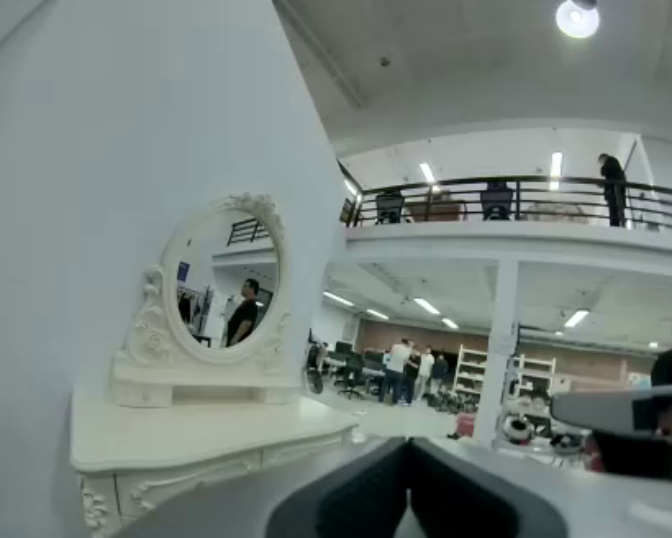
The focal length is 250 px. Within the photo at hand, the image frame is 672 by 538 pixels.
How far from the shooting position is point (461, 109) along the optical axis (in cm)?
366.0

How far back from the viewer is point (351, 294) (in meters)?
6.174

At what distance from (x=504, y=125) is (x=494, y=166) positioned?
159.0 centimetres

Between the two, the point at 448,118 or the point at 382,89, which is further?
the point at 382,89

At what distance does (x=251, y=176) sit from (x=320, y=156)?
19.11 inches

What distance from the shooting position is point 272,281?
1222mm

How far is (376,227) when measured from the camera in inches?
148.70

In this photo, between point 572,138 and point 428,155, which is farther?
point 428,155

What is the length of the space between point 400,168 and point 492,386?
209.49 inches

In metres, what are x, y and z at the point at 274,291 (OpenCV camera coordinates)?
(-0.293, 0.100, 1.202)

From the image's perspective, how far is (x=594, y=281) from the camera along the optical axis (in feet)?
7.480

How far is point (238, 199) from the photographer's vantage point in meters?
1.030

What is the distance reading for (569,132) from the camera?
3.215 metres

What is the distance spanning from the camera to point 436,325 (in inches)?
249.81

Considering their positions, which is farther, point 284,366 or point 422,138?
point 422,138

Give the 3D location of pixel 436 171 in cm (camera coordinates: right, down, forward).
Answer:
(227.1, -239.7, 549.5)

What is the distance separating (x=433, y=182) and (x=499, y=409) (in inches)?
133.46
